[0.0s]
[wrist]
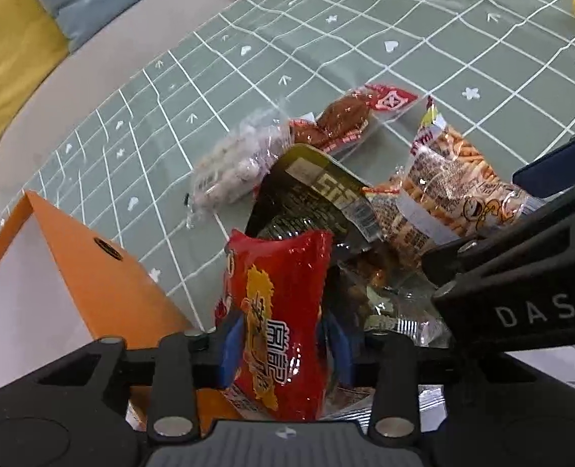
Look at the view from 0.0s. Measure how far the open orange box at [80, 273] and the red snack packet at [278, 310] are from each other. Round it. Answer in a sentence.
A string stretched from the open orange box at [80, 273] to the red snack packet at [278, 310] would measure 11 centimeters.
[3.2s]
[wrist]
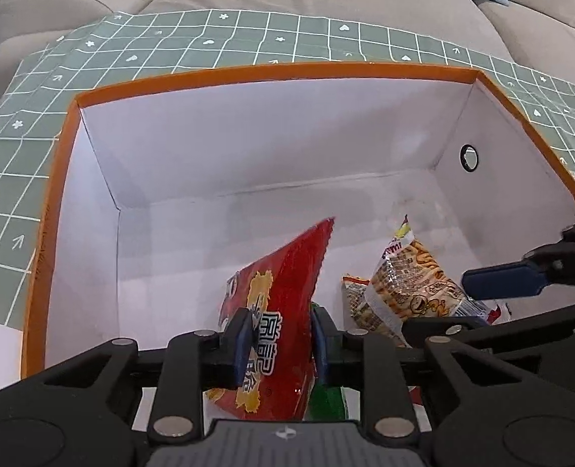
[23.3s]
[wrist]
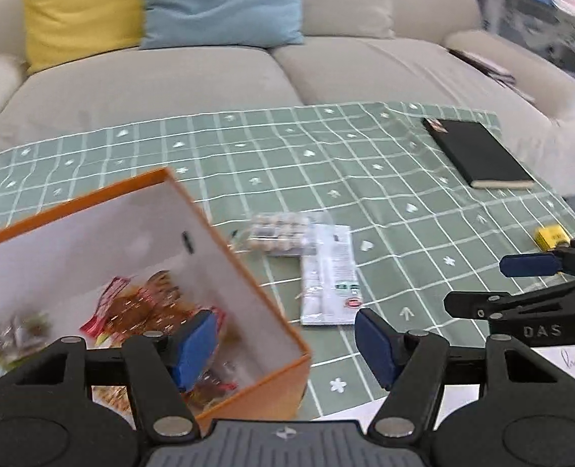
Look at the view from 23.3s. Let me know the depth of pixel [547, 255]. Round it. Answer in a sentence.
Pixel [547, 255] sits 23 centimeters from the camera.
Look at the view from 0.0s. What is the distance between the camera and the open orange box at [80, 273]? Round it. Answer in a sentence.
Measured from the camera, the open orange box at [80, 273] is 17 centimeters away.
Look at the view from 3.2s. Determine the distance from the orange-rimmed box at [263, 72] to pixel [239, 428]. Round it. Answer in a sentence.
In the real scene, the orange-rimmed box at [263, 72] and pixel [239, 428] are separated by 21 centimeters, point to point.
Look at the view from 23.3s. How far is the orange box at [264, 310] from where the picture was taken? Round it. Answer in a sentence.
Seen from the camera, the orange box at [264, 310] lies at a depth of 23 centimeters.
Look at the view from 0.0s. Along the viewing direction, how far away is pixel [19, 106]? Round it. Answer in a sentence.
The distance from the camera to pixel [19, 106] comes out to 78 centimeters.
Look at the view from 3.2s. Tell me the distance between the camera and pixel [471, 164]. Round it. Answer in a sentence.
Pixel [471, 164] has a depth from the camera of 29 centimeters.
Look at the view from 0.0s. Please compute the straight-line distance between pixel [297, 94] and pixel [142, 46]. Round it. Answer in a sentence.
In the real scene, pixel [297, 94] and pixel [142, 46] are separated by 39 centimeters, point to point.
